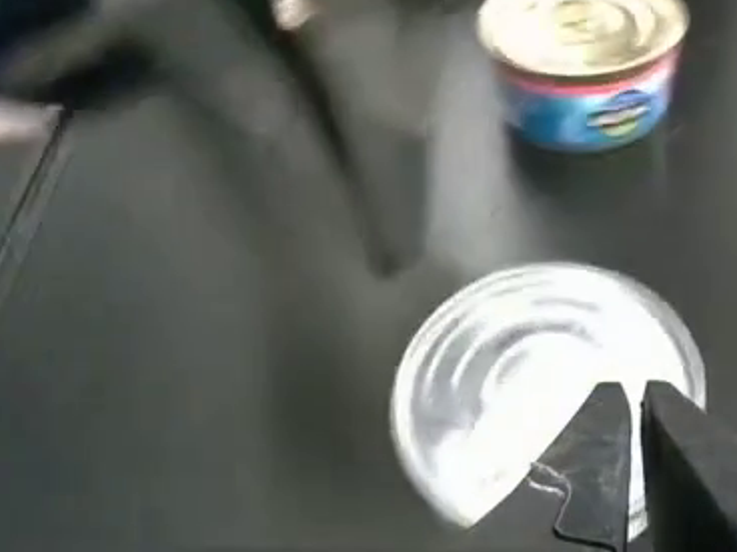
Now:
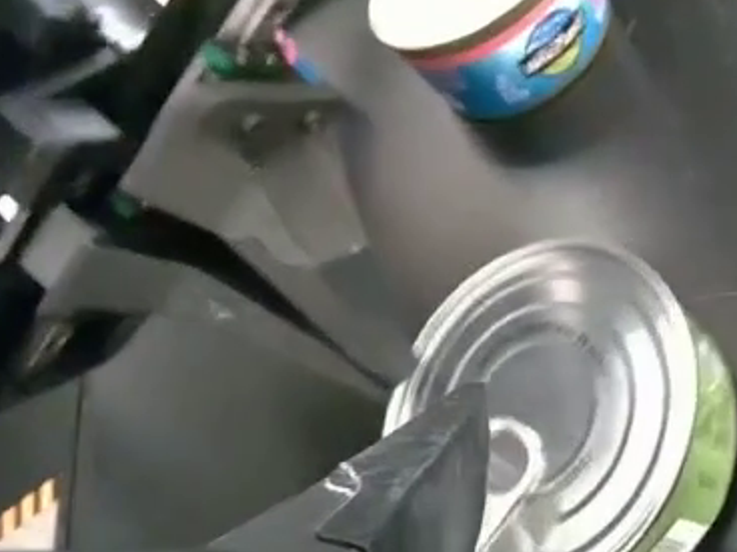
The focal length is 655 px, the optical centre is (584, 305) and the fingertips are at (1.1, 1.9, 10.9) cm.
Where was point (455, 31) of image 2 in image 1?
[553, 67]
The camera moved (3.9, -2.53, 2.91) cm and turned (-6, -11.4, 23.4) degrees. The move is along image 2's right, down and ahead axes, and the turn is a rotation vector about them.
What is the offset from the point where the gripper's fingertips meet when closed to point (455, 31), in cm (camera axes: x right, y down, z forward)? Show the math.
Same point in image 1: (553, 67)
Lens distortion: small
Without the rotation = (553, 67) rotated by (6, 11.4, -23.4) degrees = (571, -4)
Disparity in x = 571 − 455 = 116 px
Pixels from centre = 571 − 584 = -13 px
Depth = (focal length × move right − pixels from centre × move ahead) / disparity = (655 × 3.9 − (-13) × 2.91) / 116 = (2554.5 − (-37.83)) / 116 = 2592.33 / 116 = 22.3 cm
Right of the camera = (x − centre x) × depth / focal length = (455 − 584) × 22.3 / 655 = -4.4 cm
Down from the camera = (y − centre y) × depth / focal length = (31 − 305) × 22.3 / 655 = -9.3 cm
Offset = (right, down, depth) − fingertips = (-4.4, -9.3, 22.3) − (1.1, 1.9, 10.9) = (-5.5, -11.2, 11.4) cm
If I closed now, would that point be between the fingertips? no
